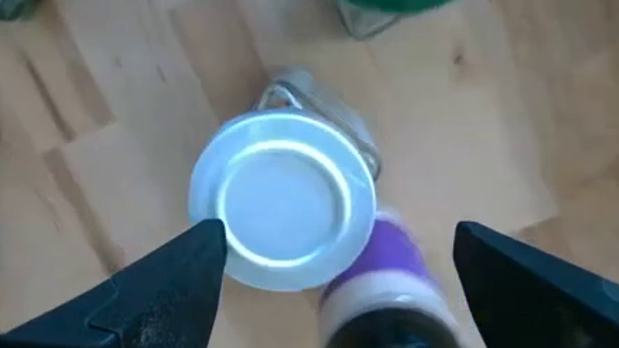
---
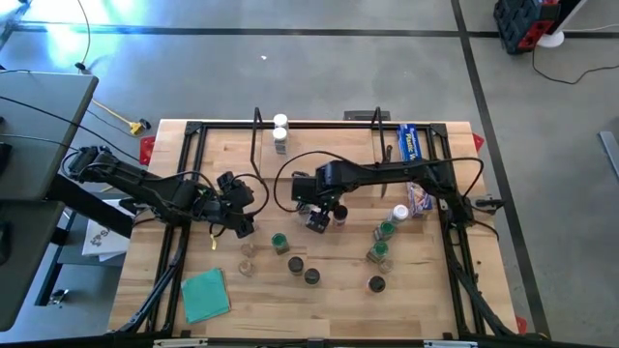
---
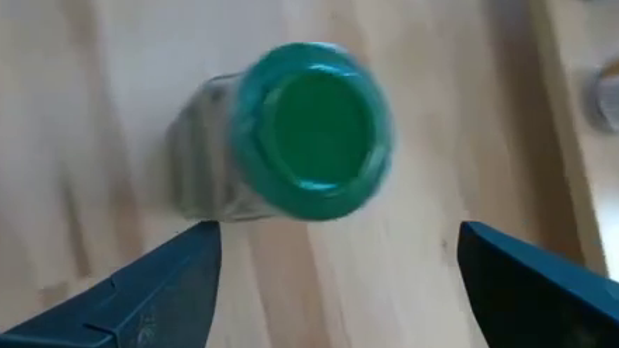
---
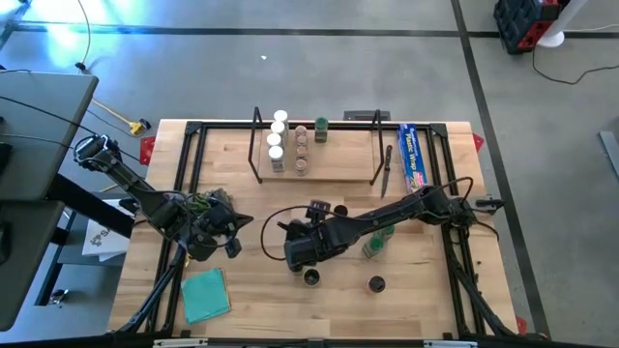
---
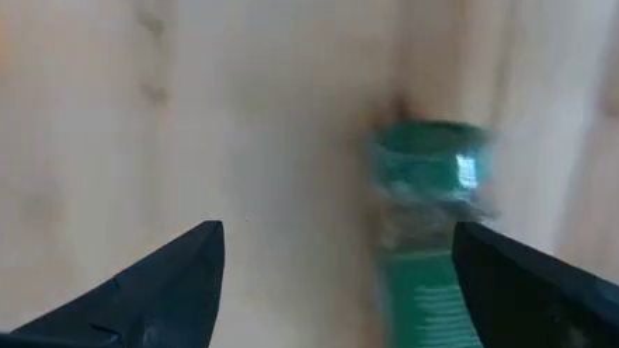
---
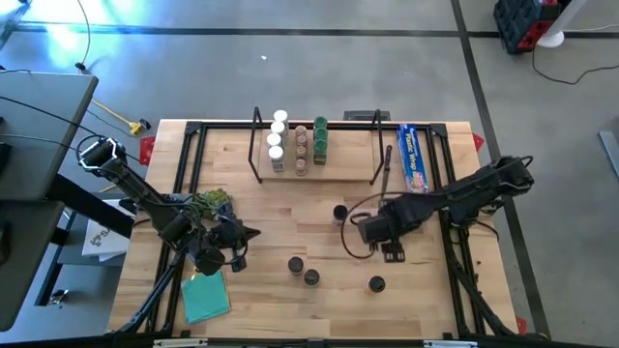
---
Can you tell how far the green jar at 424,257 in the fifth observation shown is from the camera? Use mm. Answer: 165 mm
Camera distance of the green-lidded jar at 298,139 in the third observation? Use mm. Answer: 109 mm
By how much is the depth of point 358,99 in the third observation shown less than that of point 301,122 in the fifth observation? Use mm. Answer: 75 mm
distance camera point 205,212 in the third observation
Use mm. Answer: 181 mm
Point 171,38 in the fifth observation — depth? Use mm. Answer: 174 mm
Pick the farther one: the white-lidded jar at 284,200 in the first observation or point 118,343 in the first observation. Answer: The white-lidded jar at 284,200 in the first observation
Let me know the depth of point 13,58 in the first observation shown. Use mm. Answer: 202 mm
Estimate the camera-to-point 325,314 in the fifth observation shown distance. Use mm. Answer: 228 mm
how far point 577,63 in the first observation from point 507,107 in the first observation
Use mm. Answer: 35 mm
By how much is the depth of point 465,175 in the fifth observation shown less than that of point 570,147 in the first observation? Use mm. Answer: 52 mm
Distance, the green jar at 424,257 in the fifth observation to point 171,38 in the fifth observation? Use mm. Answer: 126 mm
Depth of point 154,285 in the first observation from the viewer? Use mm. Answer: 71 mm
